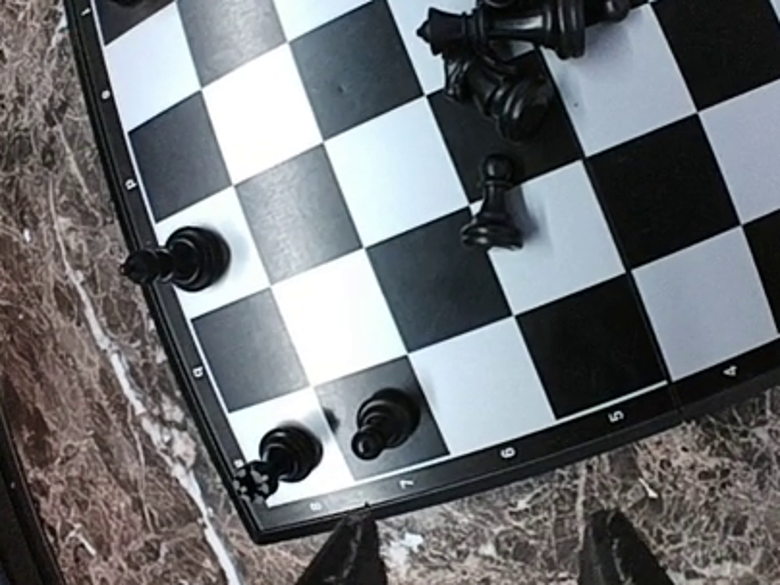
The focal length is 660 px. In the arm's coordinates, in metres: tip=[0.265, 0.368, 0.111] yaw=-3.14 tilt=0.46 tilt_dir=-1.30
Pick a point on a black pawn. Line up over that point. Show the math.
Black pawn: at (491, 228)
Spot straight below the gripper: (522, 395)
Offset right in the image ≈ -0.007 m
Offset up in the image ≈ 0.046 m
Image right, in the arm's axes = (cos(yaw), sin(yaw)) = (cos(-3.14), sin(-3.14)) = (-1.000, -0.002)
Image up, in the arm's axes = (-sin(yaw), cos(yaw)) = (0.002, -1.000)
Move = offset right × image right + offset up × image up = -0.007 × (-1.000, -0.002) + 0.046 × (0.002, -1.000) = (0.007, -0.046) m
Target = tip + move = (0.265, 0.368) + (0.007, -0.046) = (0.272, 0.322) m
Distance to move = √(0.007² + (-0.046)²) = 0.047 m
Lined up before the move (within 0.02 m)? 0.047 ≥ 0.02, so no
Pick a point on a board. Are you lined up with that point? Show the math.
Board: at (701, 195)
Spot straight below the gripper: (522, 395)
Offset right in the image ≈ 0.046 m
Offset up in the image ≈ 0.054 m
Image right, in the arm's axes = (cos(yaw), sin(yaw)) = (cos(-3.14), sin(-3.14)) = (-1.000, -0.002)
Image up, in the arm's axes = (-sin(yaw), cos(yaw)) = (0.002, -1.000)
Move = offset right × image right + offset up × image up = 0.046 × (-1.000, -0.002) + 0.054 × (0.002, -1.000) = (-0.046, -0.054) m
Target = tip + move = (0.265, 0.368) + (-0.046, -0.054) = (0.219, 0.314) m
Distance to move = √((-0.046)² + (-0.054)²) = 0.071 m
Lined up (within 0.02 m)? 0.071 ≥ 0.02, so no
